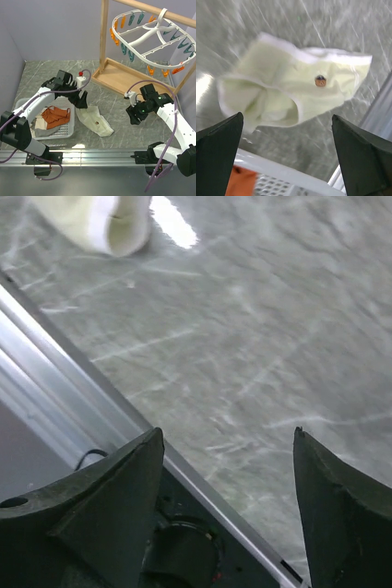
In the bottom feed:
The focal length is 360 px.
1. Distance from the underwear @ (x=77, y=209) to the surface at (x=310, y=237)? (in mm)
143
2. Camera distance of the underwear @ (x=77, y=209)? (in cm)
23
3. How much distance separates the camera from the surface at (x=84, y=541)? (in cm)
8
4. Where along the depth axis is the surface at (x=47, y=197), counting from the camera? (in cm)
23
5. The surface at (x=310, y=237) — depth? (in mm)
220
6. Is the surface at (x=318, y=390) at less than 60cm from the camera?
yes
